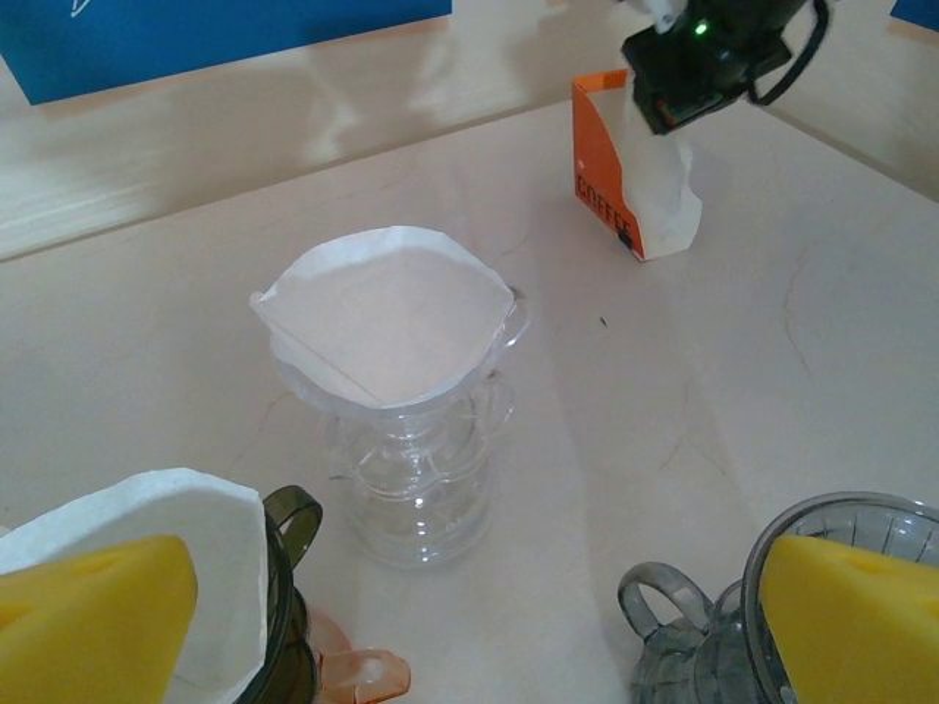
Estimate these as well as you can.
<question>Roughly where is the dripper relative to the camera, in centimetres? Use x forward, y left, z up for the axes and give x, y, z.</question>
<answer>(31.1, 2.8, -7.6)</answer>
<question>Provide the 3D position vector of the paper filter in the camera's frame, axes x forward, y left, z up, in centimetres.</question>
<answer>(26.0, 3.6, 1.5)</answer>
